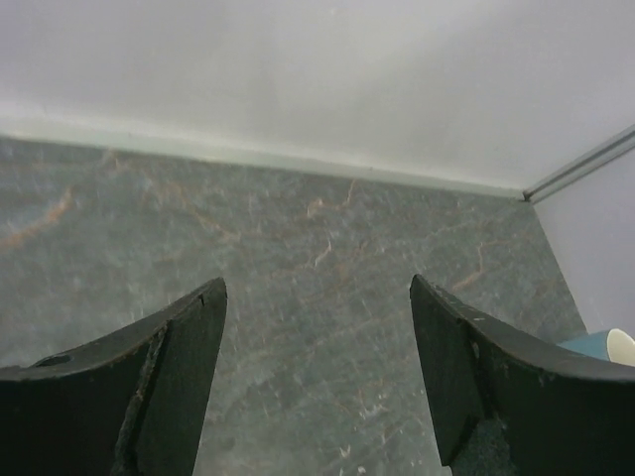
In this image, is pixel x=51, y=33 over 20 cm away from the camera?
yep
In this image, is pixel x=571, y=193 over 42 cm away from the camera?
yep
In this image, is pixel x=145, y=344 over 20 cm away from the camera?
nope
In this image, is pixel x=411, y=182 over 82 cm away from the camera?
nope
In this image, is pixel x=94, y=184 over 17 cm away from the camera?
yep
